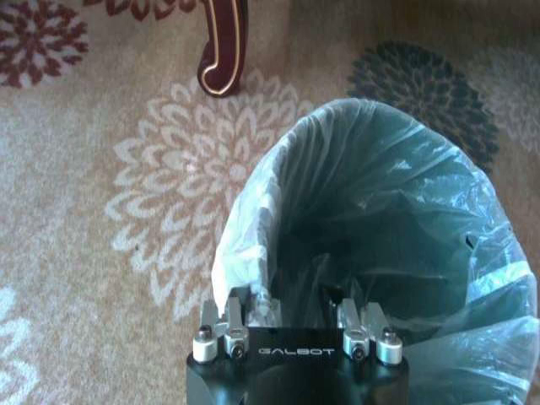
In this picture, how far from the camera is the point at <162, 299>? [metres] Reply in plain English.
Measured from the camera, the point at <162, 299> is 0.437m away.

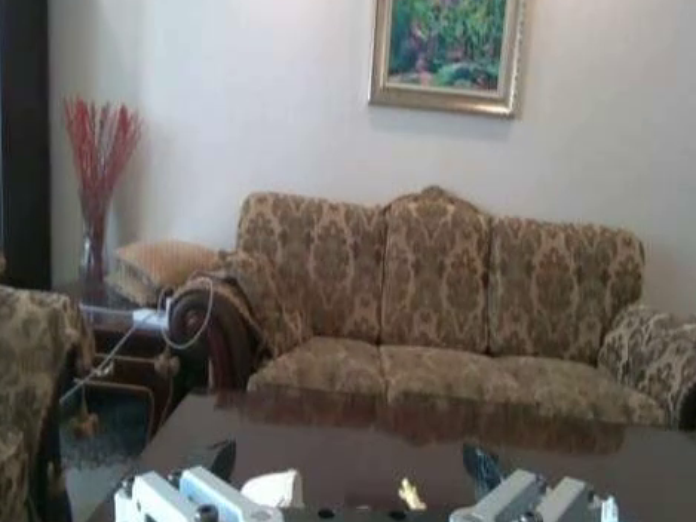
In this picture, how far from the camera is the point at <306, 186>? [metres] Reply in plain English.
Measured from the camera, the point at <306, 186> is 2.739m away.

